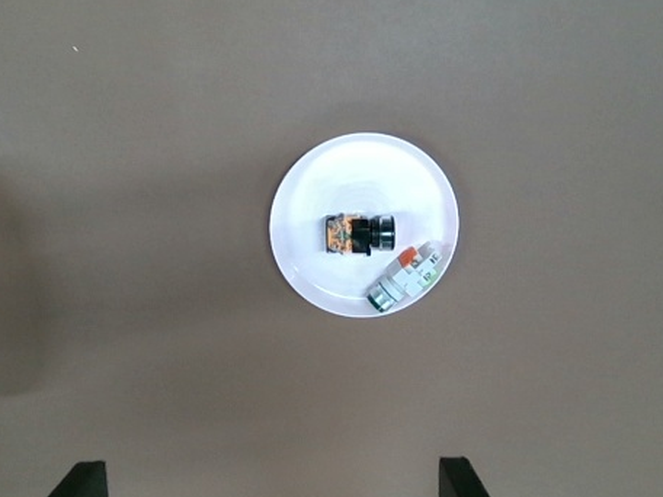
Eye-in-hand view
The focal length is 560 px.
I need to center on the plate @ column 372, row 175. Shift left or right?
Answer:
right
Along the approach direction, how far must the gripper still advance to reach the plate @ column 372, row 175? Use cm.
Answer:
39.7
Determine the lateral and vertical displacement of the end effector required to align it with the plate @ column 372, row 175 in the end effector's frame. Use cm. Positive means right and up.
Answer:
[7.5, 10.2]
